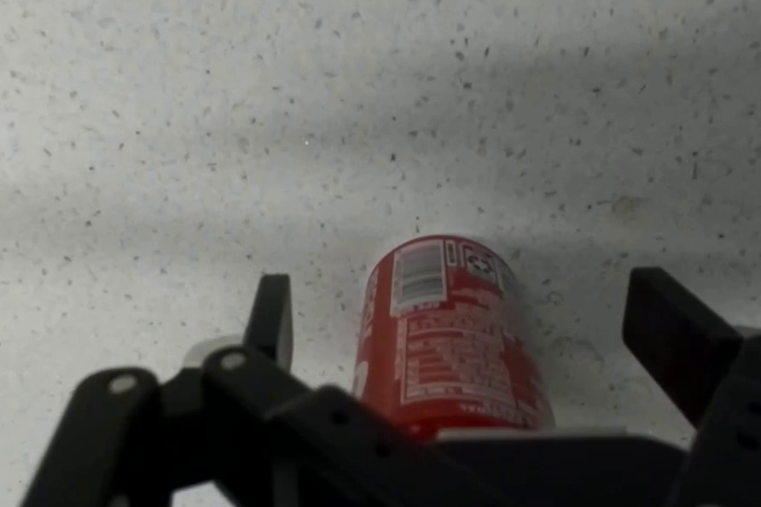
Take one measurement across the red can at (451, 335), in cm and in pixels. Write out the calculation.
True size ~ 4.8 cm
Opposite edges: (359, 346), (518, 328)
Size in the image = sqrt((518 - 359)**2 + (346 - 328)**2) = 160 px
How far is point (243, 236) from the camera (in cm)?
23.5
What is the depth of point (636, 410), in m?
0.251
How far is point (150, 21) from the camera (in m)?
0.204
